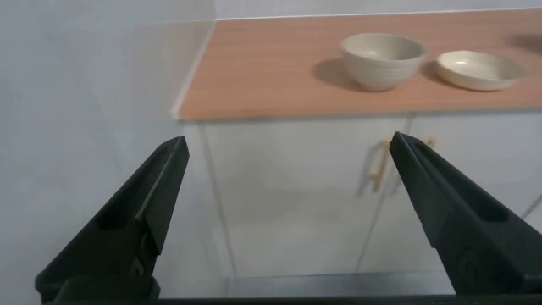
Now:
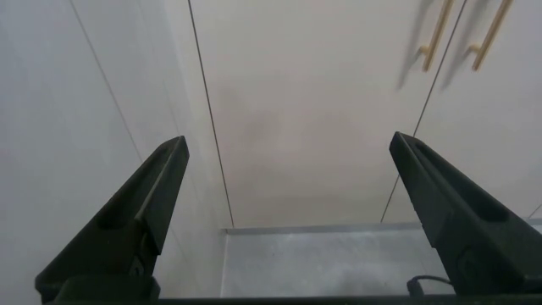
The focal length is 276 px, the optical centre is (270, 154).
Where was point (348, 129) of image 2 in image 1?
[323, 219]
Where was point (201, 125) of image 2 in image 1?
[213, 220]
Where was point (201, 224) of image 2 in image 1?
[214, 289]
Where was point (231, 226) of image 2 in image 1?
[233, 275]
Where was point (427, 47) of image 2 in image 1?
[375, 173]
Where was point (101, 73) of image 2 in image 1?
[164, 258]
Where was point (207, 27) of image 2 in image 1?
[218, 171]
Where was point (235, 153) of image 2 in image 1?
[238, 234]
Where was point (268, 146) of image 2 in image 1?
[263, 230]
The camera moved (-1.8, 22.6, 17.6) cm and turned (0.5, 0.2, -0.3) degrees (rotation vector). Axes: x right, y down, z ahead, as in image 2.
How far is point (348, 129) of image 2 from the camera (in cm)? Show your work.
Match in image 1: (323, 219)
Lens distortion: small
Without the rotation = (323, 219) rotated by (-0.5, -0.2, 0.3) degrees = (322, 222)
Disparity in y = 222 - 129 = 93 px
Pixels from centre = 222 - 154 = 68 px
Depth = (focal length * move down - pixels from centre * move ahead) / disparity = (276 * 22.6 - 68 * 17.6) / 93 = (6237.6 - 1196.8) / 93 = 5040.8 / 93 = 54.2 cm
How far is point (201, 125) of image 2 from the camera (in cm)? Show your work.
Match in image 1: (213, 220)
Lens distortion: small
Without the rotation = (213, 220) rotated by (-0.5, -0.2, 0.3) degrees = (212, 222)
Disparity in y = 222 - 125 = 97 px
Pixels from centre = 222 - 154 = 68 px
Depth = (focal length * move down - pixels from centre * move ahead) / disparity = (276 * 22.6 - 68 * 17.6) / 97 = (6237.6 - 1196.8) / 97 = 5040.8 / 97 = 52.0 cm
